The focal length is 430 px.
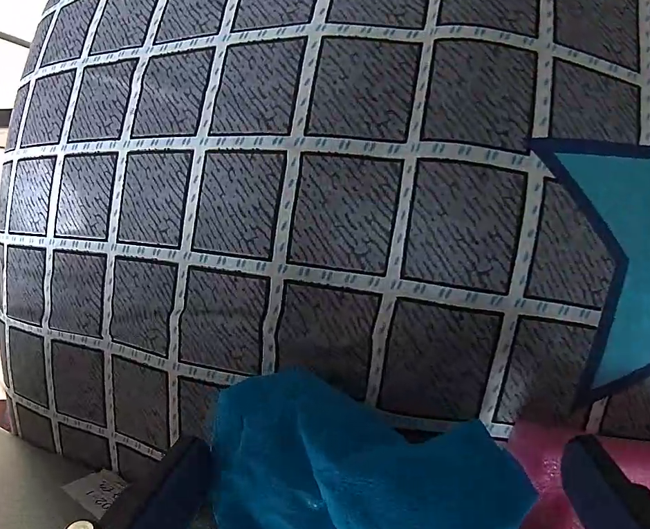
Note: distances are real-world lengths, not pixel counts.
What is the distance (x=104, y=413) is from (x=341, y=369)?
0.389 ft

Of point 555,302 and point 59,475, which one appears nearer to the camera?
point 555,302

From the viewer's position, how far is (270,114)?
142 millimetres

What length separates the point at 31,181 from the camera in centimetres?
17.2

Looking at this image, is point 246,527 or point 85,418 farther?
point 85,418

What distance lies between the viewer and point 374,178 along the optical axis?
0.132 meters

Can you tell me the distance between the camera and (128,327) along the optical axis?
163mm

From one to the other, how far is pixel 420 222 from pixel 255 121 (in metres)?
0.068

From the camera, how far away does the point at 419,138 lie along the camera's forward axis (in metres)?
0.127

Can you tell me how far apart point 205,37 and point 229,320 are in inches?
4.41

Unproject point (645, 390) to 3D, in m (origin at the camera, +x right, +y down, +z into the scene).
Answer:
(0.107, 0.040, 0.108)

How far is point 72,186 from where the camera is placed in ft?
0.547

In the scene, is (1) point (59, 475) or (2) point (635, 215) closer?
(2) point (635, 215)

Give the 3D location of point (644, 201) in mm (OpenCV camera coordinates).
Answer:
(101, -24, 108)

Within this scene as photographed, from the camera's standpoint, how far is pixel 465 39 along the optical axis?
12.1 centimetres

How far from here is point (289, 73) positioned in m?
0.138

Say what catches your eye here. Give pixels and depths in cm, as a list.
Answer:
- blue cloth (368, 505): 8.4 cm

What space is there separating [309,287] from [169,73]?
0.106 meters
